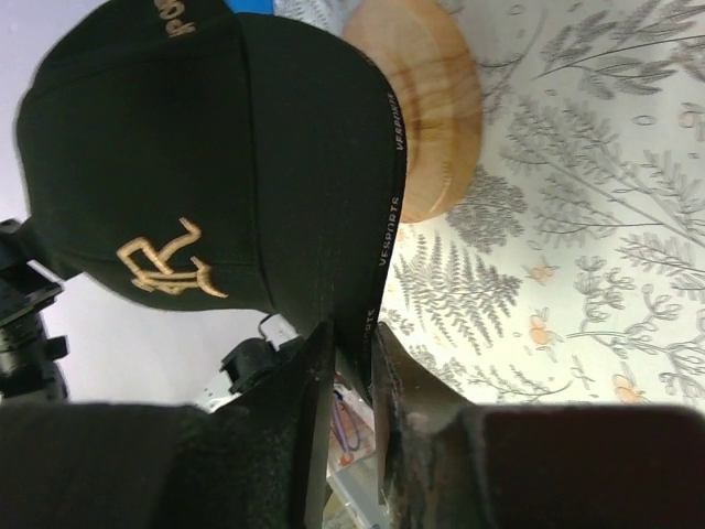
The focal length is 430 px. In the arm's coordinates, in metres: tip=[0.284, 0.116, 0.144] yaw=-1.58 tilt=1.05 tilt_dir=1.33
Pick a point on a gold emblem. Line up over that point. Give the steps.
Gold emblem: at (165, 280)
Spot straight below the gripper: (610, 214)
Error right in the image ≈ -0.085 m
Error up in the image ≈ -0.020 m
Image right, in the arm's axes = (cos(yaw), sin(yaw)) = (cos(-1.58), sin(-1.58)) = (-0.009, -1.000)
Image up, in the arm's axes = (-sin(yaw), cos(yaw)) = (1.000, -0.009)
Move = error right × image right + error up × image up = -0.085 × (-0.009, -1.000) + (-0.020) × (1.000, -0.009) = (-0.019, 0.085) m
New position = tip + move = (0.284, 0.116) + (-0.019, 0.085) = (0.265, 0.201) m
Distance to move = √((-0.019)² + 0.085²) = 0.087 m
Lined up already (within 0.02 m)? 0.087 ≥ 0.02, so no
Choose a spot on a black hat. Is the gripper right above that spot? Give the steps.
Black hat: at (214, 153)
Spot straight below the gripper: (610, 214)
Error right in the image ≈ -0.084 m
Error up in the image ≈ 0.034 m
Image right, in the arm's axes = (cos(yaw), sin(yaw)) = (cos(-1.58), sin(-1.58)) = (-0.009, -1.000)
Image up, in the arm's axes = (-sin(yaw), cos(yaw)) = (1.000, -0.009)
Move = error right × image right + error up × image up = -0.084 × (-0.009, -1.000) + 0.034 × (1.000, -0.009) = (0.035, 0.084) m
New position = tip + move = (0.284, 0.116) + (0.035, 0.084) = (0.319, 0.200) m
Distance to move = √(0.035² + 0.084²) = 0.091 m
Lined up (within 0.02 m)? 0.091 ≥ 0.02, so no
